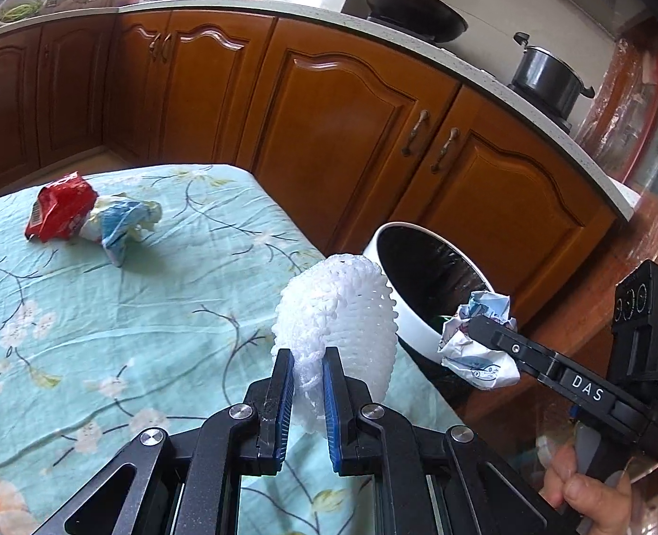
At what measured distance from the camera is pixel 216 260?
0.248 meters

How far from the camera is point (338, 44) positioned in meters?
0.502

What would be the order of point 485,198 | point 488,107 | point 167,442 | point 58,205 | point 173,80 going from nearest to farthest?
point 167,442
point 58,205
point 488,107
point 485,198
point 173,80

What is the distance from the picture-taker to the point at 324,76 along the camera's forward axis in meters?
0.555

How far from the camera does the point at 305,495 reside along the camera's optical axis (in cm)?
13.5

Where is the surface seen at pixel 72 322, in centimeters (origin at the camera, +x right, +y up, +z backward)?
(-18.5, -3.8, -14.9)

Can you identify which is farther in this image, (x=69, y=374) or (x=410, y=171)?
(x=410, y=171)

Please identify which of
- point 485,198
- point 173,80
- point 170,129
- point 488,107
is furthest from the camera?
point 170,129

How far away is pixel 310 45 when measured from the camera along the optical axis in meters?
0.525

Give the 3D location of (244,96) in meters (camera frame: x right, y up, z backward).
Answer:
(-0.213, 0.455, -0.657)

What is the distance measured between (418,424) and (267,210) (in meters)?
0.264

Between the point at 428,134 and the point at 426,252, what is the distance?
0.950ft

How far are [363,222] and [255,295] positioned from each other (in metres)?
0.502

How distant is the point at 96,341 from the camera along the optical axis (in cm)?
15.1

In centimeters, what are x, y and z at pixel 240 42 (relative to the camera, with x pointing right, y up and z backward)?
(-21.2, 59.5, -57.3)

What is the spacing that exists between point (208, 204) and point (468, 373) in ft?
0.994

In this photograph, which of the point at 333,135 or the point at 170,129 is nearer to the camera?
the point at 333,135

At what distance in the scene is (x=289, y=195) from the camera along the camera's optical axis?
0.754 meters

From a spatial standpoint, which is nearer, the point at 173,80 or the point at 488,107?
the point at 488,107

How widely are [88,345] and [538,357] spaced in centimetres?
30.6

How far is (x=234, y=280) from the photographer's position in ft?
0.790

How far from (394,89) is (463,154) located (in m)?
0.192

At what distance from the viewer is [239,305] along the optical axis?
224 millimetres
